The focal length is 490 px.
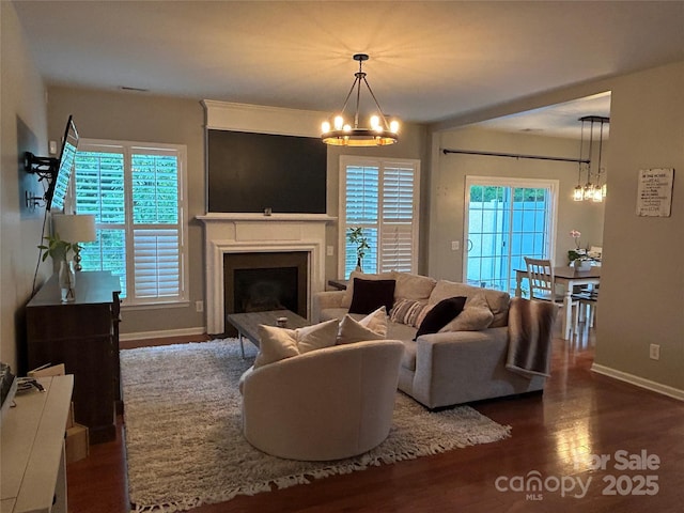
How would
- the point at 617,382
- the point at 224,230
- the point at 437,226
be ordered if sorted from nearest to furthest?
the point at 617,382 < the point at 224,230 < the point at 437,226

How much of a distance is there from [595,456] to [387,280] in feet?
8.68

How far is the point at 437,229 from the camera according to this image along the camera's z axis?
23.5ft

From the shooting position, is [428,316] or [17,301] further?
[428,316]

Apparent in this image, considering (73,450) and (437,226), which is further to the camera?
(437,226)

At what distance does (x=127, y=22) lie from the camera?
3283mm

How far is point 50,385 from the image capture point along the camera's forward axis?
6.87 ft

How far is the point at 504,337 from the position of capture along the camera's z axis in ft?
12.5

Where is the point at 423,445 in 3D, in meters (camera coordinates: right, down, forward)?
(0.51, 1.19, 3.08)

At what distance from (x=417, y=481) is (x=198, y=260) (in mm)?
3920

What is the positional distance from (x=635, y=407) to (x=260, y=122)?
15.5 ft

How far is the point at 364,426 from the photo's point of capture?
9.44 ft

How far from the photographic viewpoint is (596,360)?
4.67 meters

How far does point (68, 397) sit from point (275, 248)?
4.08 metres

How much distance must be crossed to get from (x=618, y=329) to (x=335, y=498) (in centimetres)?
327

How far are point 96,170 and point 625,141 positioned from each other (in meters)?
5.21

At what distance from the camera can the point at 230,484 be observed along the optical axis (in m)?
2.60

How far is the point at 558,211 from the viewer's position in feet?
26.8

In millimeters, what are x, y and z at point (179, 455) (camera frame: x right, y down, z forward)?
(-966, 1181, 2902)

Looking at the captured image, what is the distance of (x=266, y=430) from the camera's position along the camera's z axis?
2.87m

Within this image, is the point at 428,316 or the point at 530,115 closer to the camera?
the point at 428,316

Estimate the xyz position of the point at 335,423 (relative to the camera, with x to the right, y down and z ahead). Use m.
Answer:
(-0.04, 0.95, 2.78)

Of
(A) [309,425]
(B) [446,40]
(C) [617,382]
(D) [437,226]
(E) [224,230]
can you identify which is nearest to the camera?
(A) [309,425]
